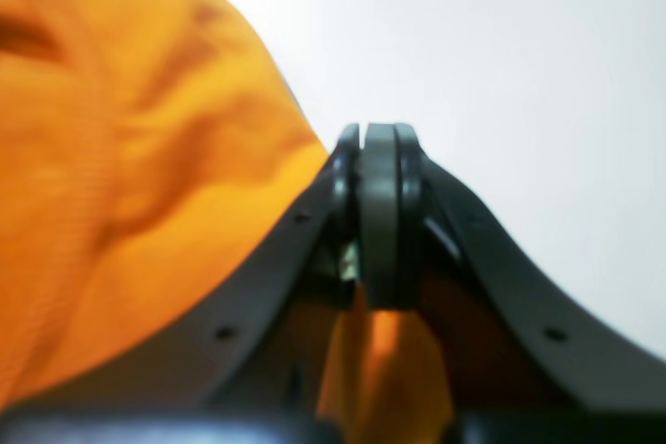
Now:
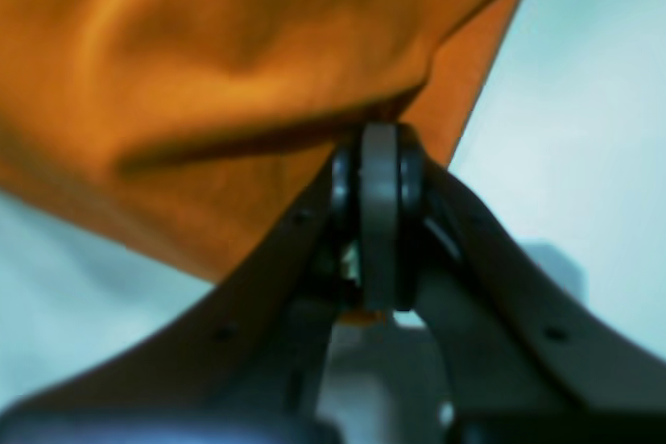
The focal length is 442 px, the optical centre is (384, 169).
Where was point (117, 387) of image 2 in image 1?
on the gripper
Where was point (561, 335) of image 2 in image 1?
on the gripper
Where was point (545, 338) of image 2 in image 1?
on the gripper
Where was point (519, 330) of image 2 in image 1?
on the gripper
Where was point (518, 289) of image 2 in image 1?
on the gripper
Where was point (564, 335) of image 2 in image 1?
on the gripper
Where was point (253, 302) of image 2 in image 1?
on the gripper
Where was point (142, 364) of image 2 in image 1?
on the gripper
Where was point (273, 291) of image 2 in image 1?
on the gripper
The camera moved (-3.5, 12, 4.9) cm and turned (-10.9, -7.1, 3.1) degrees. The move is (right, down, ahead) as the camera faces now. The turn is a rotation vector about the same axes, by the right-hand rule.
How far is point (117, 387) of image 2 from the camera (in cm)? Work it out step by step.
Match in image 1: it moves with the camera, so can't triangulate
Depth ≈ 4.9 cm
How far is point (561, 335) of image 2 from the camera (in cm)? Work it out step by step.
Match in image 1: it moves with the camera, so can't triangulate
Depth ≈ 5.8 cm
